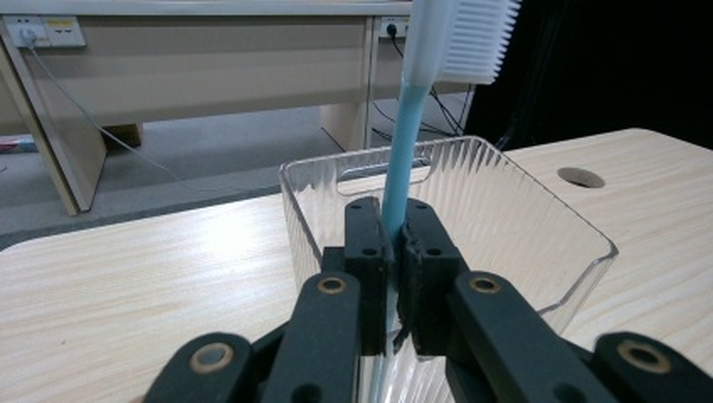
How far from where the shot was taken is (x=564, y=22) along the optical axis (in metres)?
1.153

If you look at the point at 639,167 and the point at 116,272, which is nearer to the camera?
the point at 116,272

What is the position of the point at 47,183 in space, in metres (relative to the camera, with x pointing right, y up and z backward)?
(-1.290, 0.076, -1.512)

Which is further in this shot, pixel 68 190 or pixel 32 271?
pixel 68 190

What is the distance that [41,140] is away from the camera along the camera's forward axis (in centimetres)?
114.4

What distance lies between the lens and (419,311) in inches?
3.19

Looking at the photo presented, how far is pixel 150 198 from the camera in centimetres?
146.9

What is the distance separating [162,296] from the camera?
0.788 ft

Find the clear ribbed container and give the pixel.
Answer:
(538, 227)

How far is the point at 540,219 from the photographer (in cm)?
16.4

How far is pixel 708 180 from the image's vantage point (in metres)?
0.420

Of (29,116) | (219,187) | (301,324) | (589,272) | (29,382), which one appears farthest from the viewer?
(219,187)

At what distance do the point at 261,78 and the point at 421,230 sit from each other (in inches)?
55.75

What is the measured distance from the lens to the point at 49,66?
1082 mm

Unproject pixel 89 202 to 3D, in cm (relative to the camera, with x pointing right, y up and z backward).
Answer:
(-101.2, -0.1, -137.5)

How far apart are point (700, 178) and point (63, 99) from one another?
5.056ft

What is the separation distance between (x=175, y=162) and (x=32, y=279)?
1.646 metres

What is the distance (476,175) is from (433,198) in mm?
26
